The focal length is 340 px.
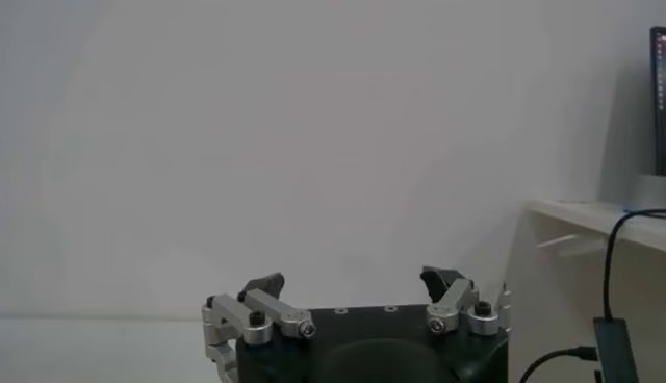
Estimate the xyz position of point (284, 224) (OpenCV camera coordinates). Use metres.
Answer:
(-0.077, 0.040, 0.517)

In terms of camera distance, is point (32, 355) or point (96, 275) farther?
point (96, 275)

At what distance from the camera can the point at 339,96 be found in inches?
19.22

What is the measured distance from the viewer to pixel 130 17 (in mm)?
473

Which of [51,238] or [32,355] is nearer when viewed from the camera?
[32,355]

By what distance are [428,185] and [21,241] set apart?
24.15 inches

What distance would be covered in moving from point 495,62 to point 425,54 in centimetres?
10.1

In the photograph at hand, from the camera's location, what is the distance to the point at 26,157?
19.41 inches

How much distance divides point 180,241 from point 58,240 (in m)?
0.184

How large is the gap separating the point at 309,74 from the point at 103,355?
1.528ft

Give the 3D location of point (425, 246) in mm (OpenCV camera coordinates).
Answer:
(135, 73, 519)

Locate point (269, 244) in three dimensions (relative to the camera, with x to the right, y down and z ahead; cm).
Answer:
(-10.1, 7.0, 52.2)

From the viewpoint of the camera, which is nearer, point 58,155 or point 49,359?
point 49,359

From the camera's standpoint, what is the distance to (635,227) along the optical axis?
1.077ft

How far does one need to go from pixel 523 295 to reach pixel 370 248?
9.55 inches

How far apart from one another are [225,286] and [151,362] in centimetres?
13.9

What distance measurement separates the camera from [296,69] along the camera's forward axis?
19.04 inches

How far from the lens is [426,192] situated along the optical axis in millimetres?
506

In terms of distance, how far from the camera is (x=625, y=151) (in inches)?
19.55

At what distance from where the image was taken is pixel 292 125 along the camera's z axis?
1.623ft

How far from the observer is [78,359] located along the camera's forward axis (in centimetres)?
43.1
